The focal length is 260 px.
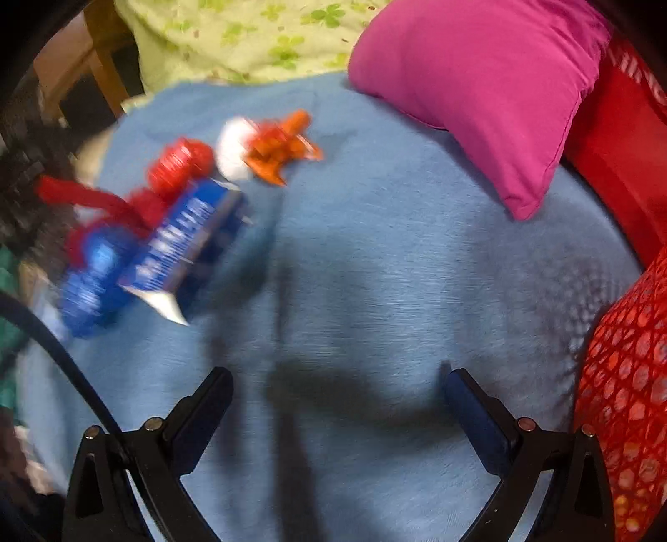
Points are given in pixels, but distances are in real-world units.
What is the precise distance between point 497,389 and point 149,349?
222 millimetres

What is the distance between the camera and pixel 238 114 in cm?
30.1

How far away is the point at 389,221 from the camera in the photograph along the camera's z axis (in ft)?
0.533

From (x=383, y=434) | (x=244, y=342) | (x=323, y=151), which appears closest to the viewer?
(x=383, y=434)

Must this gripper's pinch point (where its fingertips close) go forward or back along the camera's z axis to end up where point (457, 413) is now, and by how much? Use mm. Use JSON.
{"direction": "back", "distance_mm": 38}

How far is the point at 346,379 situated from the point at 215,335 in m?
0.081

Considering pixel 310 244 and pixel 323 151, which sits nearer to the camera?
pixel 310 244

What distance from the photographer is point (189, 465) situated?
0.195 feet

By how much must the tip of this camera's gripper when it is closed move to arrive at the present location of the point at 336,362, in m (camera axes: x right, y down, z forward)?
(-0.002, -0.002, -0.002)

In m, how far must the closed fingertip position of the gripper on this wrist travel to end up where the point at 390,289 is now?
0.050

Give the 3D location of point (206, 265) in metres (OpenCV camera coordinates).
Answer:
(-0.082, -0.018, 0.146)

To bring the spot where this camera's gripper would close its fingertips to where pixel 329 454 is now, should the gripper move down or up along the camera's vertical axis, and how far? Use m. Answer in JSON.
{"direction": "down", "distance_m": 0.041}

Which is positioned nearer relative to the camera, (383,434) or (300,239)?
(383,434)

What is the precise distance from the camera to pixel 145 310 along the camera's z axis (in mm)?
159

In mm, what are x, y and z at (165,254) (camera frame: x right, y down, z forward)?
(-101, -24, 125)

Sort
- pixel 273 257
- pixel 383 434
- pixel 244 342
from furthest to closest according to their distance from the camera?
pixel 273 257 → pixel 244 342 → pixel 383 434

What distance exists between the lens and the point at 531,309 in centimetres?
12.8

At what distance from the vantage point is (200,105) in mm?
346

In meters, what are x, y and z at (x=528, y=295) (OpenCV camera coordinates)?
(0.124, 0.001, 0.133)

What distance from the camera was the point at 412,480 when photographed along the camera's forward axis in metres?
0.097

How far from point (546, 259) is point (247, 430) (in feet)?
0.737

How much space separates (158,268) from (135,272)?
22 millimetres

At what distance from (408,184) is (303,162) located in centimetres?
9.3

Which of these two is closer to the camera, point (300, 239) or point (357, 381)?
point (357, 381)

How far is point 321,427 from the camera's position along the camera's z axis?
11.3 cm

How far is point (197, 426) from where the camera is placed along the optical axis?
70 mm

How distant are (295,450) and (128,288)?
0.135 m
